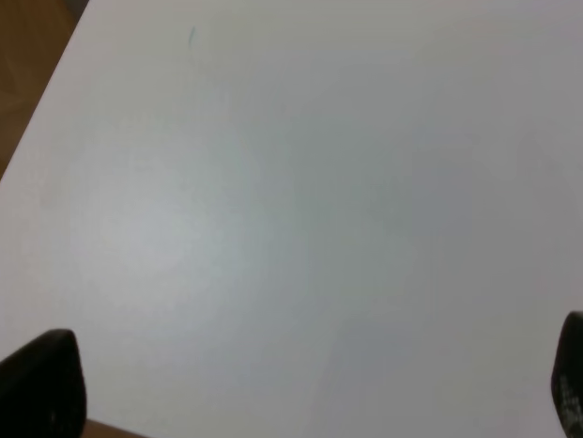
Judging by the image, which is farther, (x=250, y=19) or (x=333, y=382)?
(x=250, y=19)

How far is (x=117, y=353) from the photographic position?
0.32 metres

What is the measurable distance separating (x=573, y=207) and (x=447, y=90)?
0.338 ft

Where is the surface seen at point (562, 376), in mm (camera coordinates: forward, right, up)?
(109, 51, -30)

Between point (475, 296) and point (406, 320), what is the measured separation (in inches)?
1.63

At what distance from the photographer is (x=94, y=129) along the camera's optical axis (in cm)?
36.2

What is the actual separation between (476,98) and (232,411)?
23.8 centimetres

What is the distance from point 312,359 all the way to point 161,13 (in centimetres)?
24.9

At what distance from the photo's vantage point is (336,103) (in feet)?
1.19

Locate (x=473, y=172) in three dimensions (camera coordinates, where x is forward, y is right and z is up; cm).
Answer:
(34.5, 11.0, 2.8)

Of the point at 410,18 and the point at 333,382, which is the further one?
the point at 410,18

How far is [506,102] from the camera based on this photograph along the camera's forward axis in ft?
1.18

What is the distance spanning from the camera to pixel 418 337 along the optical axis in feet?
1.03

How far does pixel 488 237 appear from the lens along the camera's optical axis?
1.088 feet

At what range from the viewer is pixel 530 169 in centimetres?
34.5

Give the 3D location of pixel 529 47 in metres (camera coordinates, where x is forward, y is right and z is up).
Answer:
(0.373, 0.154, 0.111)

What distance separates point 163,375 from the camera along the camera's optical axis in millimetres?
311

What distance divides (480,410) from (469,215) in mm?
108

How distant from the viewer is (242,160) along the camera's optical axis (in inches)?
13.86

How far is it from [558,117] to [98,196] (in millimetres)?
286
